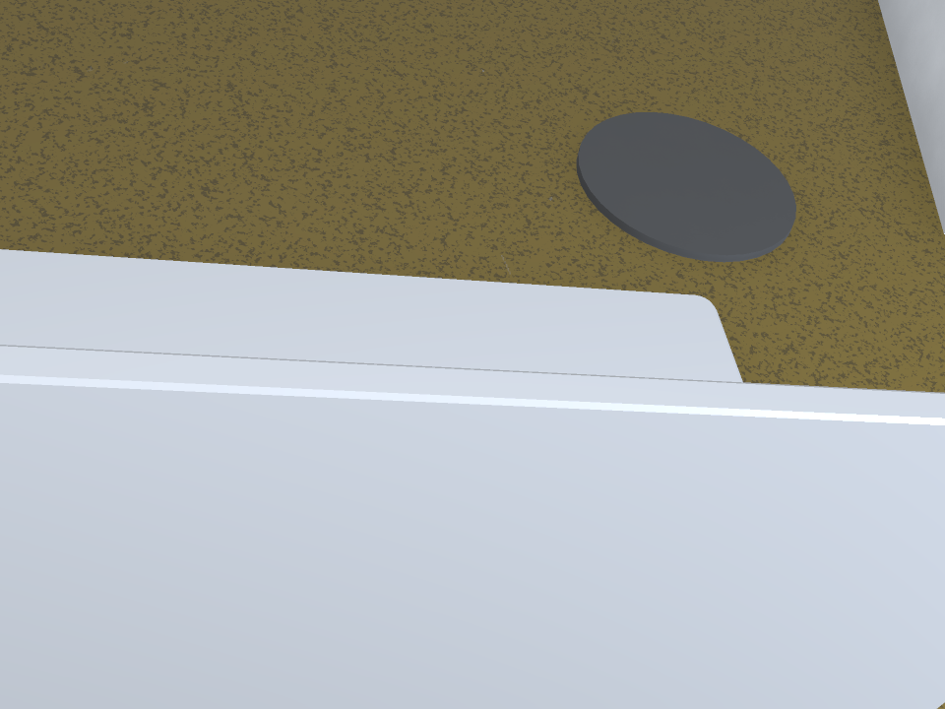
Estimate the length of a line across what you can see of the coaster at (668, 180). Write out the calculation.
Real size ~ 10.2 cm
Edges: (581, 145), (790, 229)
Size in pixels = sqrt((790 - 581)**2 + (229 - 145)**2) = 225 px
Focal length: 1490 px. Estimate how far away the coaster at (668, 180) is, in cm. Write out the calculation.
Distance = focal length * real size / size in pixels = 1490 * 10.2 / 225 = 67.5 cm
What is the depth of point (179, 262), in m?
0.555
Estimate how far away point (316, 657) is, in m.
0.361
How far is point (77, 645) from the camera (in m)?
0.342
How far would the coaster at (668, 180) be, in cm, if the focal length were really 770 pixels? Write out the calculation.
Distance = focal length * real size / size in pixels = 770 * 10.2 / 225 = 34.9 cm
